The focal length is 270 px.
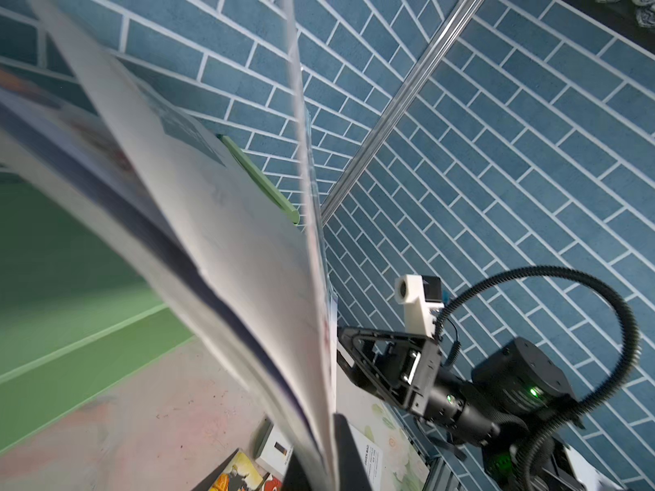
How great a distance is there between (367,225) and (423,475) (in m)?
0.646

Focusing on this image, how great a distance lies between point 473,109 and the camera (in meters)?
0.641

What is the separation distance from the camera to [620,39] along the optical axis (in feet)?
1.652

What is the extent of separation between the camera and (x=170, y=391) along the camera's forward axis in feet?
1.606

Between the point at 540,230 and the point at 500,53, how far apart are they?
0.359 metres

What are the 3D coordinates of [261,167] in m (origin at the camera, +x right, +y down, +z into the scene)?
(-0.146, -0.156, 0.609)

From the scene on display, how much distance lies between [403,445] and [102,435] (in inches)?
26.43

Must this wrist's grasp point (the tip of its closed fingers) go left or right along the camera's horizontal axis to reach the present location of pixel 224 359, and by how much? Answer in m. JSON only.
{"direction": "left", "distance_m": 0.027}

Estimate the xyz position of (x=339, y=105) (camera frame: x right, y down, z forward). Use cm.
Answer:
(2.6, -28.3, 62.0)

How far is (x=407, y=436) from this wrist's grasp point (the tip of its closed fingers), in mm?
827

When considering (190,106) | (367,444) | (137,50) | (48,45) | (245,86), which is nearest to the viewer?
(48,45)

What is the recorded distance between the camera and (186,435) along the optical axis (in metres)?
0.460

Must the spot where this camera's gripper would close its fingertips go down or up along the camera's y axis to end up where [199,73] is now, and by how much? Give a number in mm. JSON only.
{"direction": "up", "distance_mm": 283}

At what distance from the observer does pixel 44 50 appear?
11.62 inches

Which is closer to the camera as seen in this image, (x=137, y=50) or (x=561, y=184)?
(x=137, y=50)

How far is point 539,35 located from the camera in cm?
56.6

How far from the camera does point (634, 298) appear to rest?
50.9 cm

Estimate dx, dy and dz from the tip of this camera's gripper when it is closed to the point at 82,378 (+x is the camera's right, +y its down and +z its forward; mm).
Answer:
(-311, 102, 244)

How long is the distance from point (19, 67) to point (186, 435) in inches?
20.42

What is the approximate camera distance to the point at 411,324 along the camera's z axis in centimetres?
31.1

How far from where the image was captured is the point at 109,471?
38.0 centimetres

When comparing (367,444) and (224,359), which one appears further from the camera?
(367,444)

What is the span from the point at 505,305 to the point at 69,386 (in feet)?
2.612

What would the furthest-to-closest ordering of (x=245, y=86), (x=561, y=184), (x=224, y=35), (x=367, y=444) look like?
(x=367, y=444), (x=561, y=184), (x=245, y=86), (x=224, y=35)

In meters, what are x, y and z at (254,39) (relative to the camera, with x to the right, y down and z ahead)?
(-0.106, -0.278, 0.415)

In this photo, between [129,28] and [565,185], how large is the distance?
2.428 feet
